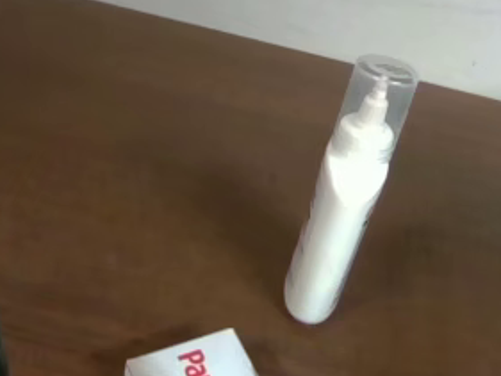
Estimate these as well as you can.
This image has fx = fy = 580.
Prompt: To keep a napkin apart from the white spray bottle at column 384, row 81, which side of the photo, left or right, should it be placed on?
Response: left

Prompt: If the white spray bottle at column 384, row 81 were slid straight up to the top edge of the photo, would it still be in the right half?
Response: yes

